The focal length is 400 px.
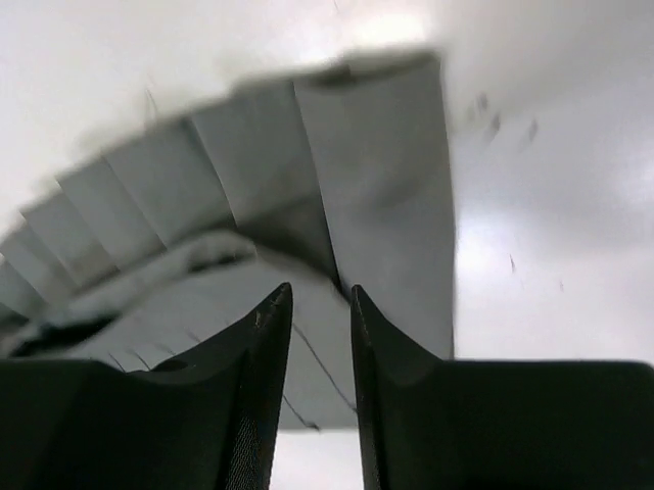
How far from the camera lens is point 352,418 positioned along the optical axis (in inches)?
11.17

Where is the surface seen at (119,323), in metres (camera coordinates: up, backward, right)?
(-0.057, -0.290, -0.155)

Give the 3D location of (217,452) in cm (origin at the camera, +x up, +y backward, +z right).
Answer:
(-3.2, -6.2, -1.8)

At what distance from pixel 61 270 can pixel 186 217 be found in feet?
0.45

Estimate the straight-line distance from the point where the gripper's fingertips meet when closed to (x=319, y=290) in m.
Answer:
0.07

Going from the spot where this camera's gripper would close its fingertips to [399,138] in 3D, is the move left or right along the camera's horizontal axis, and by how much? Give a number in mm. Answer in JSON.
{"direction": "right", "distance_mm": 34}

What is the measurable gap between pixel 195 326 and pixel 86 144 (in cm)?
13.3

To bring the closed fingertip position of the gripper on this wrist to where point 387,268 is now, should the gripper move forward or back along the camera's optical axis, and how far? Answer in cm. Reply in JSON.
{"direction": "forward", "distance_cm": 5.8}

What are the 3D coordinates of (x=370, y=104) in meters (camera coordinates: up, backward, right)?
(0.058, -0.167, 0.015)

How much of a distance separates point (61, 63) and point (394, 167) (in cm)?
19.6

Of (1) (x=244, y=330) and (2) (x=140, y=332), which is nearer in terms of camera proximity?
(1) (x=244, y=330)

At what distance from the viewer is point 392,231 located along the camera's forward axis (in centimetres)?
19.5

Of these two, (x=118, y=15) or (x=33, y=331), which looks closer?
(x=118, y=15)

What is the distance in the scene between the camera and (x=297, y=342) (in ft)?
0.82

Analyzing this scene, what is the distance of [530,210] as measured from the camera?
17.5cm

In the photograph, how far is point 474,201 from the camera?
0.18 m

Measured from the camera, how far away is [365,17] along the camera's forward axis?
0.518 ft

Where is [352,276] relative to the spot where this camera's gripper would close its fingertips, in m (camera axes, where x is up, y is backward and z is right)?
(0.002, -0.066, 0.016)

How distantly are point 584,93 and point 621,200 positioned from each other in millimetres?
47

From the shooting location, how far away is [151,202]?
0.24m

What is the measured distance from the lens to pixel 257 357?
86 mm

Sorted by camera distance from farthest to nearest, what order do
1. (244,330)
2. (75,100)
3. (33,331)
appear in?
1. (33,331)
2. (75,100)
3. (244,330)

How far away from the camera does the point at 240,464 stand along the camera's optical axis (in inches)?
2.89

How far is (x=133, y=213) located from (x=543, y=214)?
231 millimetres

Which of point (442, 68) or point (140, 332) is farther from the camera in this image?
point (140, 332)

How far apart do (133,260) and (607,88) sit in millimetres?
271

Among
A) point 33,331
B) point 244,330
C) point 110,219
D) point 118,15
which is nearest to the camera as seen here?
point 244,330
